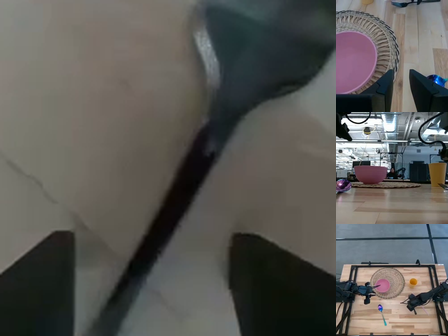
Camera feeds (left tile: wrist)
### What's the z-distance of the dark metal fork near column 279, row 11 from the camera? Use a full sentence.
Judging by eye, the dark metal fork near column 279, row 11 is 10.3 cm from the camera.

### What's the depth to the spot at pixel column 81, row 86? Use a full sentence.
The z-distance from the camera to the spot at pixel column 81, row 86 is 10.8 cm.

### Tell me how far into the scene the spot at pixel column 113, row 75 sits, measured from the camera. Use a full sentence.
The depth of the spot at pixel column 113, row 75 is 10.7 cm.

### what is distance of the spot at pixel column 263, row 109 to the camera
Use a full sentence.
In this image, the depth of the spot at pixel column 263, row 109 is roughly 10.8 cm.

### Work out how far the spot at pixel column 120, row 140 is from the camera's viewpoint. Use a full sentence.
The estimated depth of the spot at pixel column 120, row 140 from the camera is 11.0 cm.

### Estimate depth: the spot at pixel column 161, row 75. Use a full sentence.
The camera is separated from the spot at pixel column 161, row 75 by 10.7 cm.

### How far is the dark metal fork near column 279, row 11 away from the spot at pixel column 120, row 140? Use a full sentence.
The 3D distance between the dark metal fork near column 279, row 11 and the spot at pixel column 120, row 140 comes to 3.7 cm.

